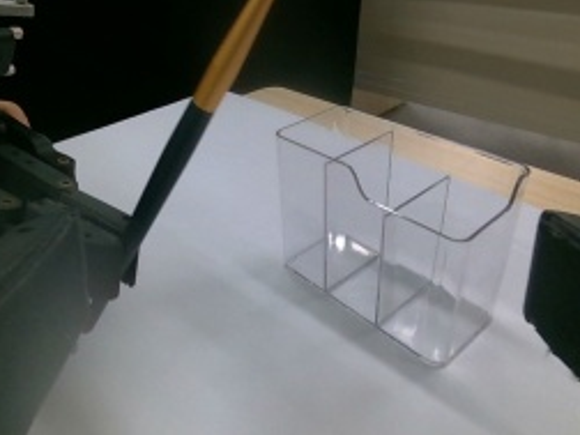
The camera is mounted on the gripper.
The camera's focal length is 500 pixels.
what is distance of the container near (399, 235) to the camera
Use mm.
Close to 251 mm.

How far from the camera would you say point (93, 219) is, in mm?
Close to 175 mm.

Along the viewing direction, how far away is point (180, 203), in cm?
42.6 cm from the camera.

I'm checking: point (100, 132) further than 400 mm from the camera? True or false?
true

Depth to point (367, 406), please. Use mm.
Around 257 mm.

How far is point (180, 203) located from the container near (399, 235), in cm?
Straight line: 22.9 cm.

